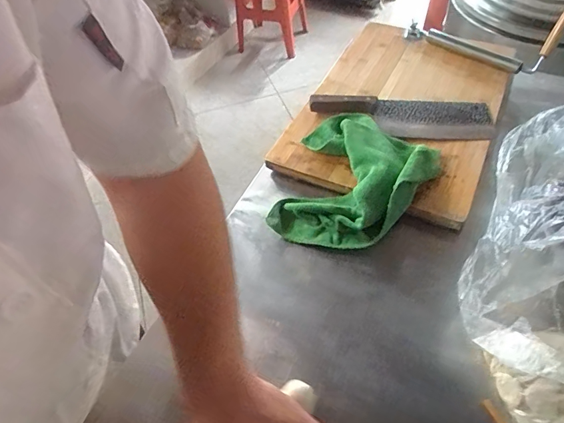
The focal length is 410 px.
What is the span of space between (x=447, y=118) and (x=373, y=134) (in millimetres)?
145

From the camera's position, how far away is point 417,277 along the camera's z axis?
51.2cm

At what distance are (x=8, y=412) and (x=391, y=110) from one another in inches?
24.35

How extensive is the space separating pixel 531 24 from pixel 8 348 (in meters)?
1.13

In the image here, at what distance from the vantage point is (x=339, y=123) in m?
0.66

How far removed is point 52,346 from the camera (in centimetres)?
26.9

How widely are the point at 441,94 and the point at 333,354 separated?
54.0 cm

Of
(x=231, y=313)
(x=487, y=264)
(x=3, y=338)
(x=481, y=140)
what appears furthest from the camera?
(x=481, y=140)

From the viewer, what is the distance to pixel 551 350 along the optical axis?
356 mm

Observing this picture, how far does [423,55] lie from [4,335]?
0.79 metres

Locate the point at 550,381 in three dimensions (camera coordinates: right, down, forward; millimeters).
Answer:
(260, 165, 365)

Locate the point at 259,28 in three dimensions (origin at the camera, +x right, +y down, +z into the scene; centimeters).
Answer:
(-12.9, -113.1, 254.8)

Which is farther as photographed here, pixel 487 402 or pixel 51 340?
pixel 487 402

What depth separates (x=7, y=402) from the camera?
249 millimetres

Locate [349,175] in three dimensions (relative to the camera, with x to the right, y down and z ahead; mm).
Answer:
(104, -54, 603)

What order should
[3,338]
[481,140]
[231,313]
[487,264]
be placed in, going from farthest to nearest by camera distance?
[481,140], [487,264], [231,313], [3,338]

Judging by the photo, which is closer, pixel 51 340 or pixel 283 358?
pixel 51 340

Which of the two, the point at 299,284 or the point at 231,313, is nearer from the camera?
the point at 231,313

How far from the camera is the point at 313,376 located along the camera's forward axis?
1.473ft

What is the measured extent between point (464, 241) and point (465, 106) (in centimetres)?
27.0

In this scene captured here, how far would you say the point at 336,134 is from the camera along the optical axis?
2.094 ft

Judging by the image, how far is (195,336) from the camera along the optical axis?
1.172ft

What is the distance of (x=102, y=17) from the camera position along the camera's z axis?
23.4 cm
